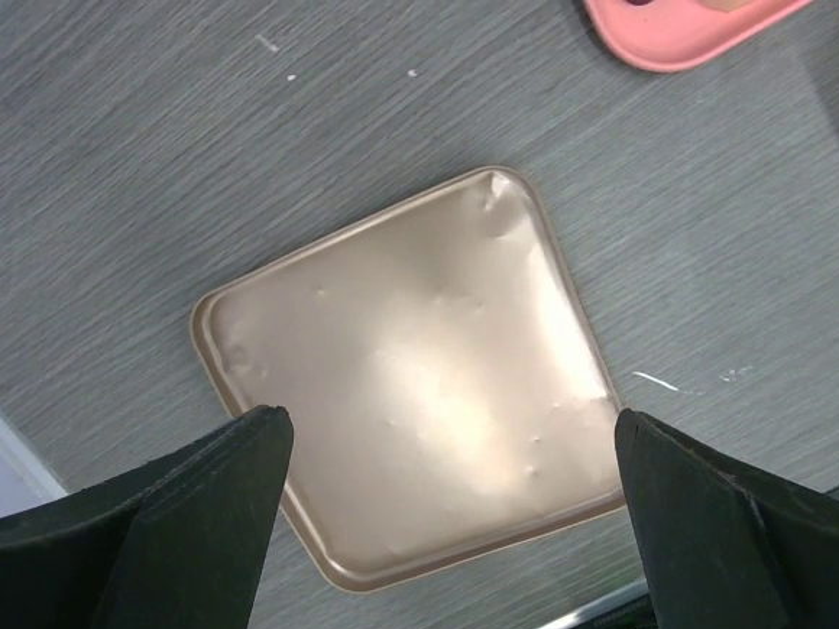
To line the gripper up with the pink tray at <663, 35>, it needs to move 0.09 m to the right.
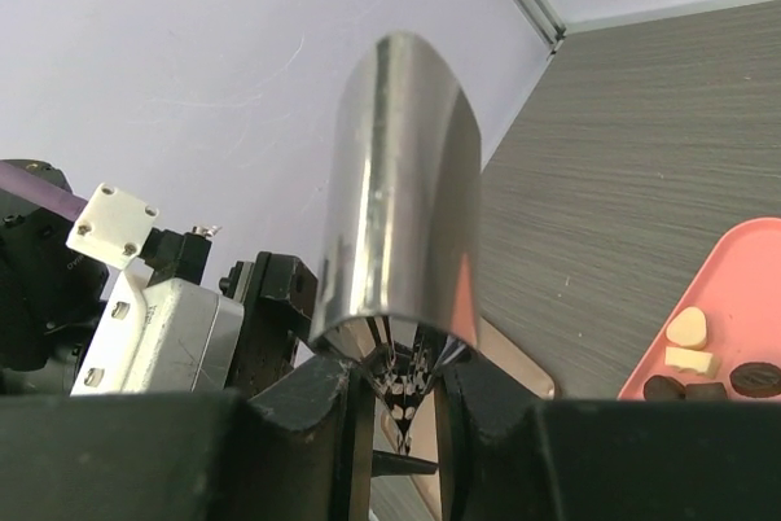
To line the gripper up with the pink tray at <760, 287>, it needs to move 0.28 m to the right.
